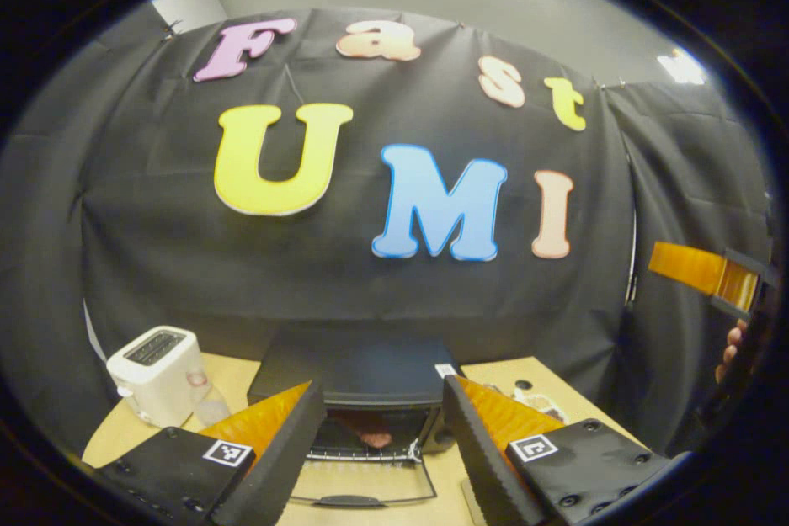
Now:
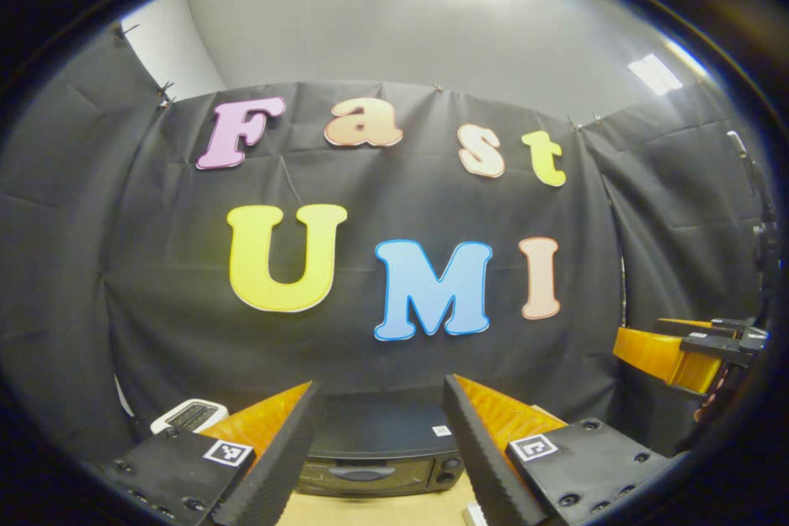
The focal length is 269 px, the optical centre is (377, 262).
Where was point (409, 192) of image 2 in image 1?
[424, 102]
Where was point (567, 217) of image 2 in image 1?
[585, 162]
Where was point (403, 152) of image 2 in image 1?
[419, 69]
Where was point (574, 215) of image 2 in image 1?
[592, 162]
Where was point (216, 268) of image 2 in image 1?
[201, 170]
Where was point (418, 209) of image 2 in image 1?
[430, 121]
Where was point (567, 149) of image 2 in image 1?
[589, 102]
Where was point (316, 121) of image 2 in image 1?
[328, 37]
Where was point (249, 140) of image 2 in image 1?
[253, 52]
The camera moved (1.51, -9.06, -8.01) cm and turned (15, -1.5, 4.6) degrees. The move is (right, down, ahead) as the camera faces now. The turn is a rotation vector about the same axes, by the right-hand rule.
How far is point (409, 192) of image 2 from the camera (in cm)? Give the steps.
In image 1: (424, 102)
Lens distortion: too large to triangulate
Depth ≈ 81.0 cm
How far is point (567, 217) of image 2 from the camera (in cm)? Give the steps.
In image 1: (585, 162)
Lens distortion: too large to triangulate
Depth ≈ 88.4 cm
